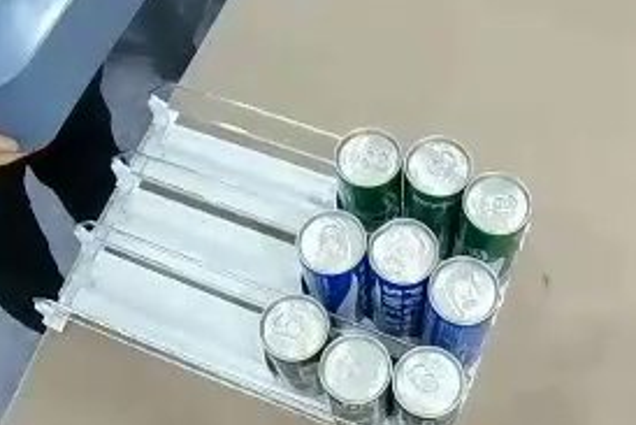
In the real world, how wide is the dark can seen at 402,247? Answer: 4.2 centimeters.
Guess how far the green can seen at 370,182 is from the lens. Answer: 62.2 centimeters.
How far back from the lens is the dark can seen at 402,247? Answer: 60.1 centimeters.
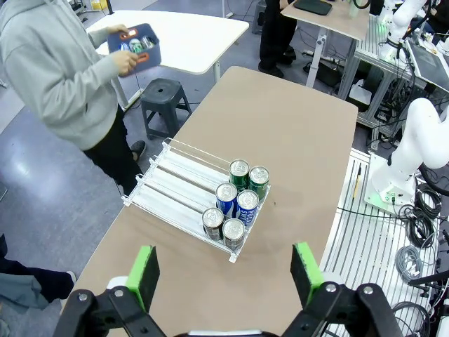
In the real world, how wide is the green can seen at 259,175? Answer: 4.5 centimeters.
Guess how far the blue-and-white can seen at 226,191 is from the lens. Answer: 60.3 centimeters.
How far back from the lens is the green can seen at 259,175? Answer: 62.4 centimeters.
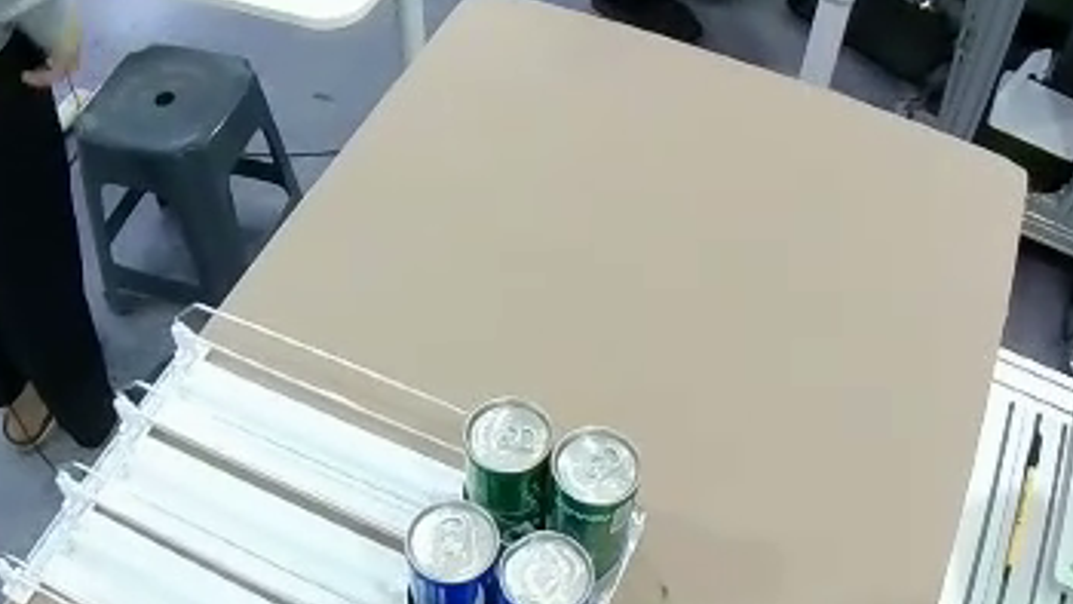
Guess how far the green can seen at 599,467 is from the lens. Answer: 62.4 centimeters.
How far back from the lens is the blue-and-white can seen at 544,568? Answer: 59.2 centimeters.
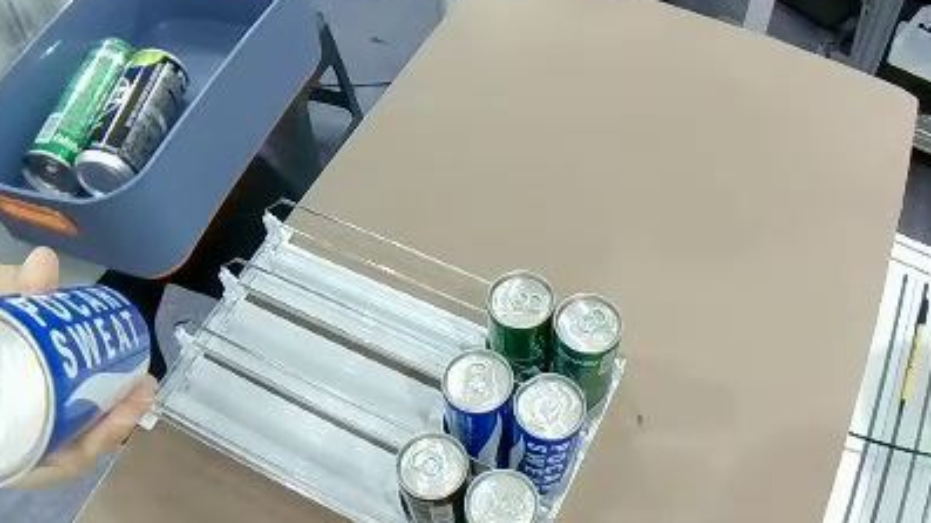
Guess how far the blue bin is from the lens. Answer: 52.6 centimeters.
How far back from the lens is the blue-and-white can seen at 479,378? Answer: 60.3 centimeters.
